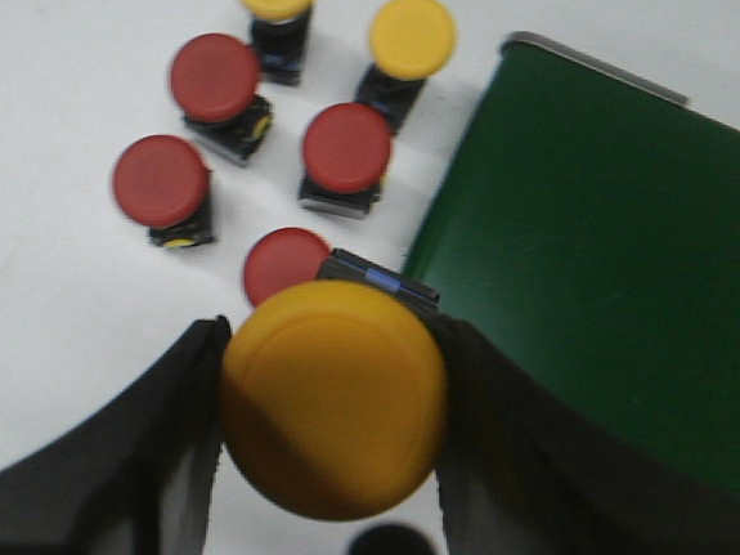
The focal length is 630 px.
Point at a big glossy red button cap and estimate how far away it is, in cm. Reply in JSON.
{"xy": [161, 174], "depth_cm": 25.5}
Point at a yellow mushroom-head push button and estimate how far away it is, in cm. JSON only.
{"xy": [335, 390], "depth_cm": 10.3}
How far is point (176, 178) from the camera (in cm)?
25.5
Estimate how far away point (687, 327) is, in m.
0.253
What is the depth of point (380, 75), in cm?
28.9
